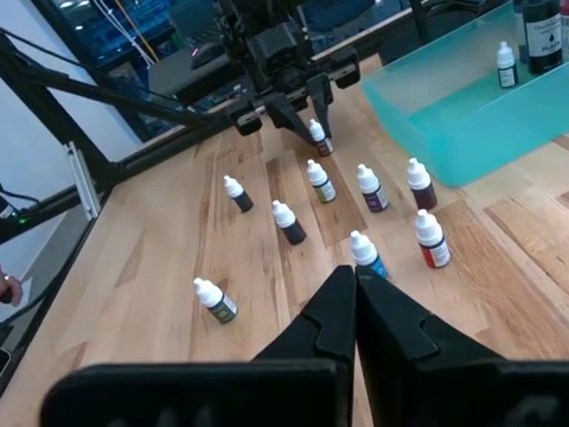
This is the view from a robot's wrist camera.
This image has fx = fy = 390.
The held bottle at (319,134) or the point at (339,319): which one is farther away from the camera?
the held bottle at (319,134)

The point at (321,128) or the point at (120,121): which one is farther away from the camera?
the point at (120,121)

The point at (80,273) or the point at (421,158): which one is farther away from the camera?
the point at (80,273)

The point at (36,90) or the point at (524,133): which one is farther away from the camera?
the point at (36,90)

